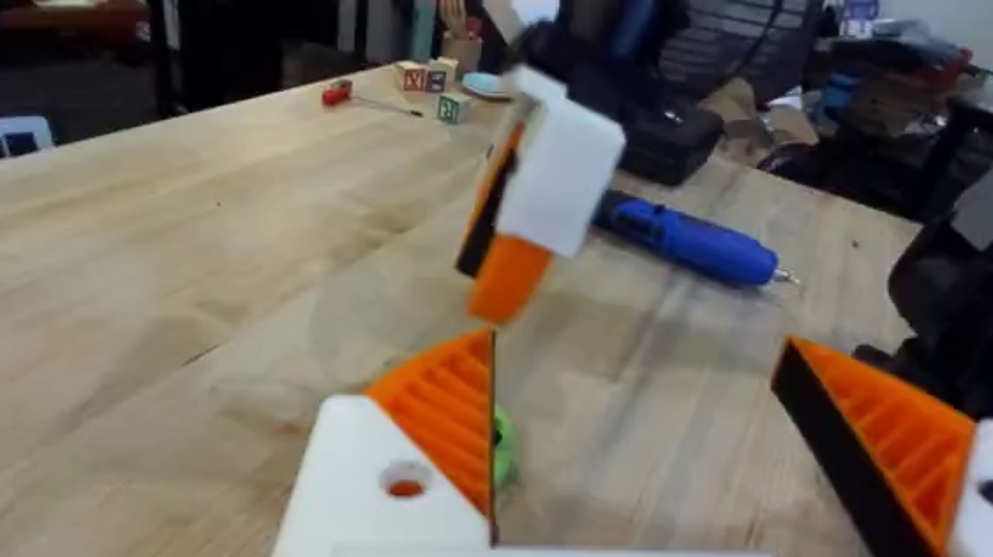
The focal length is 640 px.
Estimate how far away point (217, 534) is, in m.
0.306
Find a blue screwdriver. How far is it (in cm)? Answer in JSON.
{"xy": [694, 244], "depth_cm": 59.0}
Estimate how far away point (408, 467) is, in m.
0.117
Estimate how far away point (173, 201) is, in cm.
54.5
